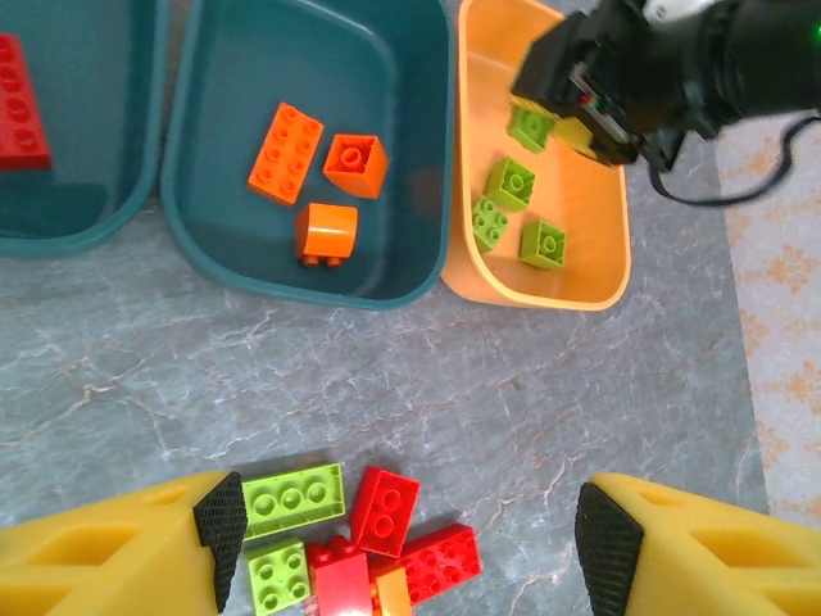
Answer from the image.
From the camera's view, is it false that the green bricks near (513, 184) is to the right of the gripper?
No.
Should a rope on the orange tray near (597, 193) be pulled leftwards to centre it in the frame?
Yes.
